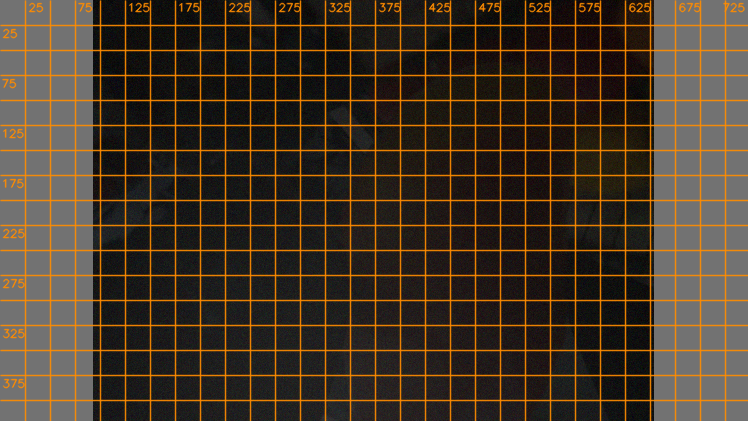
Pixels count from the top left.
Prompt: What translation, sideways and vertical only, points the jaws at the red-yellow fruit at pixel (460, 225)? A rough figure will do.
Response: Left by 3 millimeters and up by 22 millimeters

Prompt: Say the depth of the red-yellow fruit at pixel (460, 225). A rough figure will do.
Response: 84 millimeters

